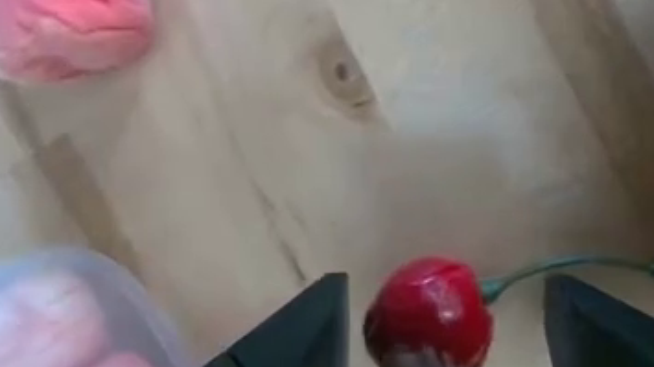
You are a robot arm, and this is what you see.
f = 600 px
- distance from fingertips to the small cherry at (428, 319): 15 millimeters
